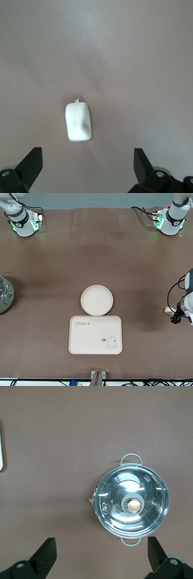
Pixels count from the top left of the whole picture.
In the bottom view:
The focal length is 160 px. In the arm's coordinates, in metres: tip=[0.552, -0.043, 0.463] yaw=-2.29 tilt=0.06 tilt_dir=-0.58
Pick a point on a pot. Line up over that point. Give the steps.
Pot: pixel (133, 502)
Where the gripper would land: (109, 492)
Gap right in the picture ≈ 0.072 m
Gap up in the picture ≈ -0.014 m
Picture right, in the arm's axes = (cos(yaw), sin(yaw)) = (cos(-2.29), sin(-2.29)) = (-0.659, -0.752)
Picture up, in the arm's axes = (-sin(yaw), cos(yaw)) = (0.752, -0.659)
Move = gap right · picture right + gap up · picture up = 0.072 · (-0.659, -0.752) + (-0.014) · (0.752, -0.659) = (-0.058, -0.045) m
New position = tip + move = (0.552, -0.043) + (-0.058, -0.045) = (0.494, -0.088) m
Distance to move = √((-0.058)² + (-0.045)²) = 0.073 m
Lined up to begin with (within 0.02 m)? 0.073 ≥ 0.02, so no
